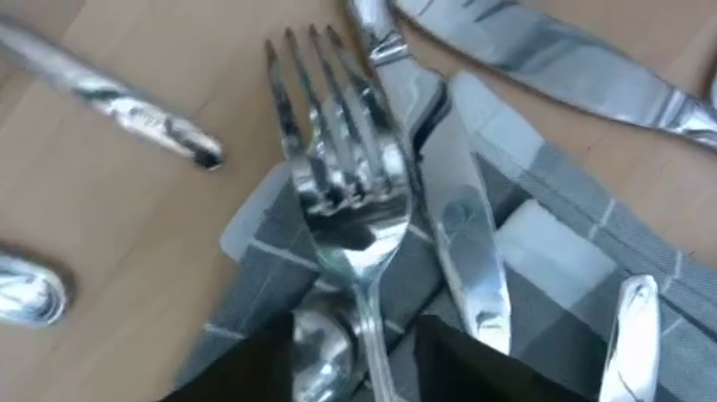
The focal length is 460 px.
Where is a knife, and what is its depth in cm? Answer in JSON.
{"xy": [530, 47], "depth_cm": 12.9}
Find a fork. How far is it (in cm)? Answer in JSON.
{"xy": [353, 163], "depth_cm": 11.1}
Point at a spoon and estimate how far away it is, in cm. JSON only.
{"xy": [6, 287], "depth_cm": 12.9}
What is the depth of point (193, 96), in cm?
12.5
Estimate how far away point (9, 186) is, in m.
0.125
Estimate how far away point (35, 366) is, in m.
0.138
